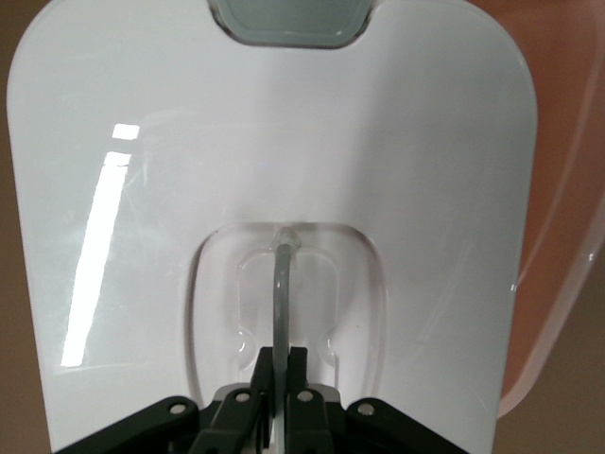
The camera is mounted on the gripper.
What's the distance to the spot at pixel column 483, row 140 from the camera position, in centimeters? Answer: About 19.0 centimeters.
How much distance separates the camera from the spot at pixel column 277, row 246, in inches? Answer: About 7.4 inches.
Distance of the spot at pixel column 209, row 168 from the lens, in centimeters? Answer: About 18.3 centimeters.
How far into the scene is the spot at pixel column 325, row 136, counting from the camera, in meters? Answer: About 0.180 meters.
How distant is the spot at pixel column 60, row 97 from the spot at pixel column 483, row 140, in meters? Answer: About 0.203 meters.
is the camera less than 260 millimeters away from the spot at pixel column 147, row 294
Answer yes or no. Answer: Yes.
